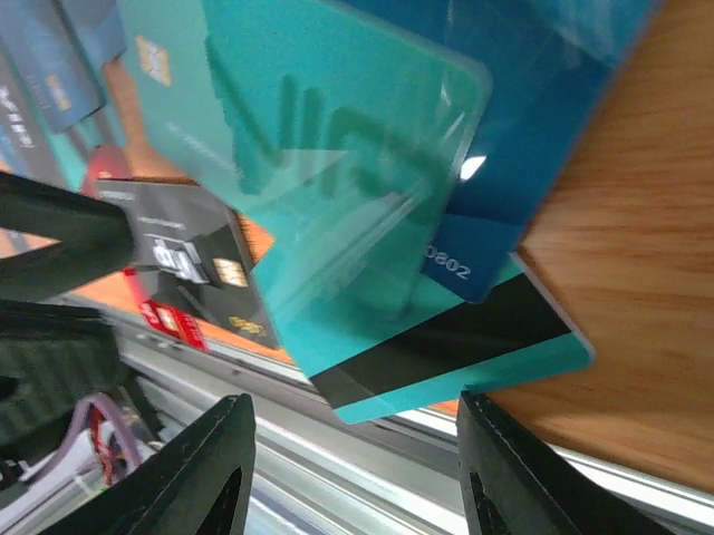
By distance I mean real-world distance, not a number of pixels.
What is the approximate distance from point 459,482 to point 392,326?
0.058 meters

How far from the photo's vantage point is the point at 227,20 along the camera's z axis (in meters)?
0.081

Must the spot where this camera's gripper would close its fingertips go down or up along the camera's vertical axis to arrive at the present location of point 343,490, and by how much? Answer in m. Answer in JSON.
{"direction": "down", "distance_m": 0.048}

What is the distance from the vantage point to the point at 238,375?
19.0cm

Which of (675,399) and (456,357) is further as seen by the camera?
(456,357)

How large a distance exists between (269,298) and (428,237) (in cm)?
6.2

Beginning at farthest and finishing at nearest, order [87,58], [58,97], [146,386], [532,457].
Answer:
[146,386]
[58,97]
[87,58]
[532,457]

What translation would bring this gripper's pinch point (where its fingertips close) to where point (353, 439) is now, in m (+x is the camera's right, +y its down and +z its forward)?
(-0.001, 0.025, 0.052)

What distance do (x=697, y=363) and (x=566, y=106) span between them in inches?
1.64

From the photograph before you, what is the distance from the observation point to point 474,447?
0.289 ft

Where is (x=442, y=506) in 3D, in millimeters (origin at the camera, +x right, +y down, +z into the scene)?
(25, 67, 121)

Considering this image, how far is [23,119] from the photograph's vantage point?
0.597 feet

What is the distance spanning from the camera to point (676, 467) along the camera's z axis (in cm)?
7.1

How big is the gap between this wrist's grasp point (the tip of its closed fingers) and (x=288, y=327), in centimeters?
3.9

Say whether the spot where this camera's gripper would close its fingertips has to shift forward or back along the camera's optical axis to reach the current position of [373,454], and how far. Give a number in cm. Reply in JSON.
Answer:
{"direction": "forward", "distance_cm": 4.6}

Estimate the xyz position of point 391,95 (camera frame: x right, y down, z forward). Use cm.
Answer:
(0.6, -2.6, 6.7)

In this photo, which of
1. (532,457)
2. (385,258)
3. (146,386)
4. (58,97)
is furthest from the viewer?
(146,386)

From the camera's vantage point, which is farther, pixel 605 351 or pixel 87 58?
pixel 87 58

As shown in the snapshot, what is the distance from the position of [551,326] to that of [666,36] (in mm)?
43

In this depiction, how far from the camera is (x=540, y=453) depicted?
66 millimetres

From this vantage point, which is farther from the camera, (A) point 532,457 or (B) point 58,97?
(B) point 58,97

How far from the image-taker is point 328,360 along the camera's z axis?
0.119 meters

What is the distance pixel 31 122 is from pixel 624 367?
8.63 inches

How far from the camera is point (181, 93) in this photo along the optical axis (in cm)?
10.2

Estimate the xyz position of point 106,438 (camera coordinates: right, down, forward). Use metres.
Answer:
(-0.169, 0.119, 0.297)

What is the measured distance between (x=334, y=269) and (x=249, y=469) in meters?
0.049

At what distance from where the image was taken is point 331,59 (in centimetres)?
7.0
